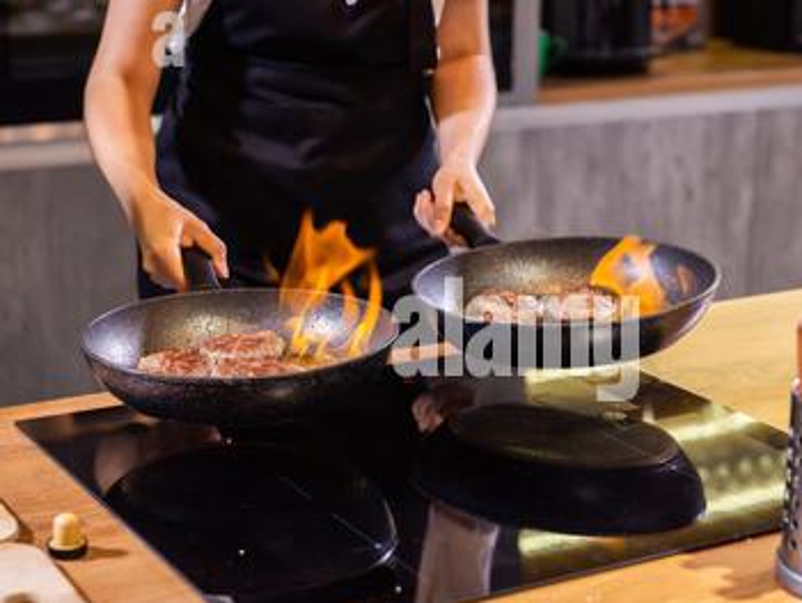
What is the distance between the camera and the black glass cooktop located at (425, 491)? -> 1.96 m.
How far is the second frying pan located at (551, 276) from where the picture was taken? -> 2.29 m.
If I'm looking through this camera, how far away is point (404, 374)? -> 2.25 m.
